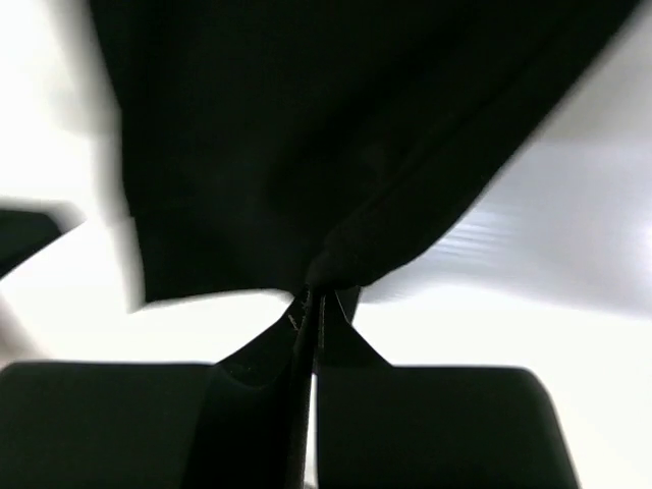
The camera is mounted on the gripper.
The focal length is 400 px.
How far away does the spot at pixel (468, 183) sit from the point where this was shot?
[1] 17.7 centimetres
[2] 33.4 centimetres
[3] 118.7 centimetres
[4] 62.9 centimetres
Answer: [1]
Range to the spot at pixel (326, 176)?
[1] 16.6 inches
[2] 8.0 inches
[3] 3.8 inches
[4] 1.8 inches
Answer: [2]
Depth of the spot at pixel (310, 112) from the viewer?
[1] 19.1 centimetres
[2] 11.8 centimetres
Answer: [1]
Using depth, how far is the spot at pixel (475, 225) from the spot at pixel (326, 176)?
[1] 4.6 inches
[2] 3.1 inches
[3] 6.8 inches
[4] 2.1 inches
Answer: [2]
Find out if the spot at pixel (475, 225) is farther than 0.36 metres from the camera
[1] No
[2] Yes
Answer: [1]
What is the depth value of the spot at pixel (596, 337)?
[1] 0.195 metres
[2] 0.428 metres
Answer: [1]
